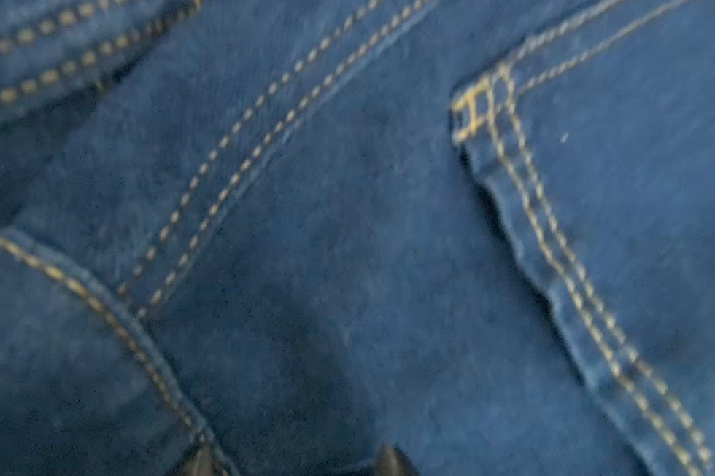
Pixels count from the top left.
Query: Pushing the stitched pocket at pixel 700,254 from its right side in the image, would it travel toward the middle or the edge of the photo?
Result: the middle
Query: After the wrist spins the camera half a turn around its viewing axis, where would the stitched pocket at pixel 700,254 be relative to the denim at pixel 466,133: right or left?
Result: left
